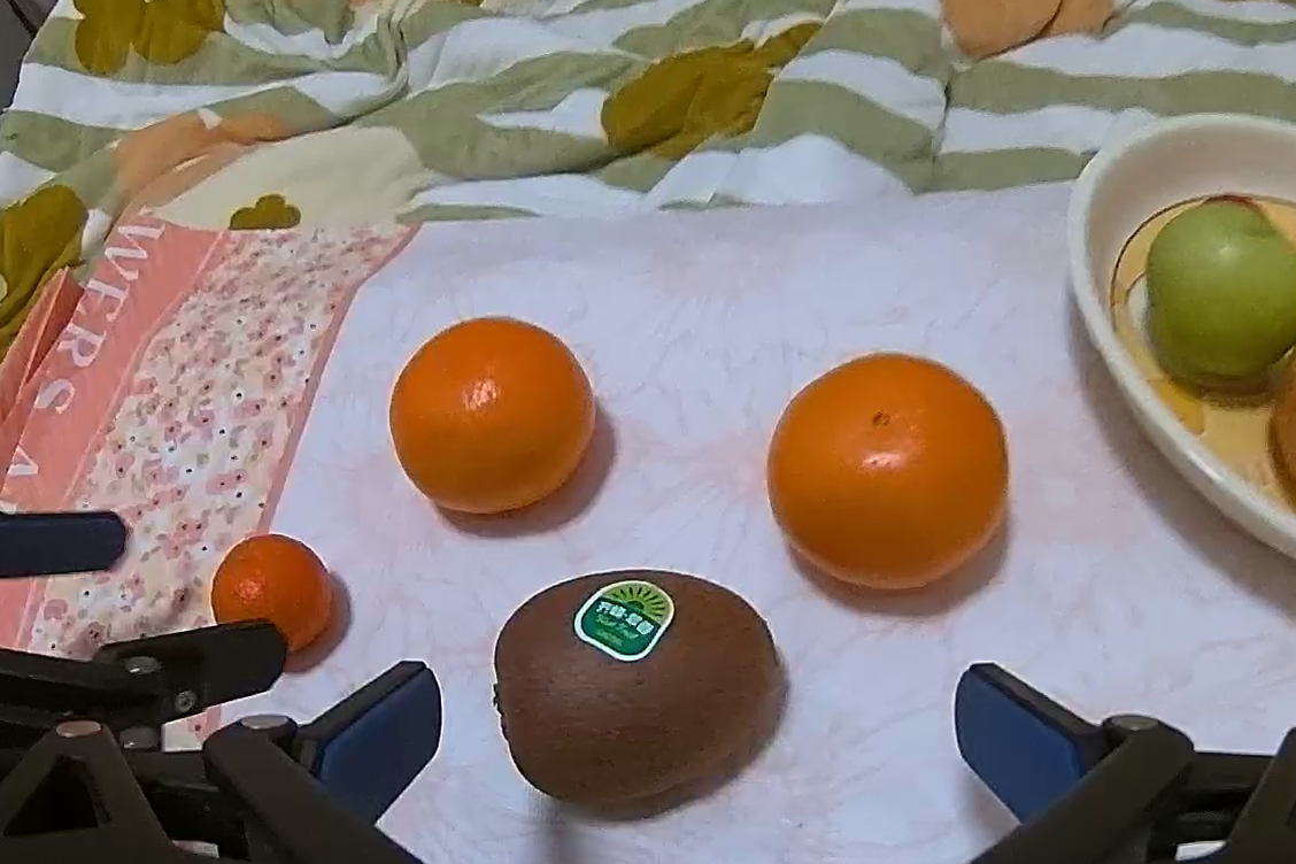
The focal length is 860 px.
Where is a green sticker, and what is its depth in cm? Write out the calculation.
Position in the image: (627, 623)
Opposite edges: (589, 598), (662, 636)
Size in pixels = √((662 − 589)² + (636 − 598)²) = 82 px
Real size ≈ 1.8 cm
Distance from the camera = focal length × real size ÷ size in pixels = 860 × 1.8 ÷ 82 = 18.9 cm
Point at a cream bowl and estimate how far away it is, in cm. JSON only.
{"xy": [1107, 336], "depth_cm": 21.0}
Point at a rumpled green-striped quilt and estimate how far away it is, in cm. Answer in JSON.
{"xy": [565, 48], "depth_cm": 72.8}
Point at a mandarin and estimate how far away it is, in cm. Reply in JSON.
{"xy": [269, 592], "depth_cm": 21.4}
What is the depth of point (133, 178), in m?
0.724
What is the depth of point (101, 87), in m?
0.795
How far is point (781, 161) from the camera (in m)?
0.551
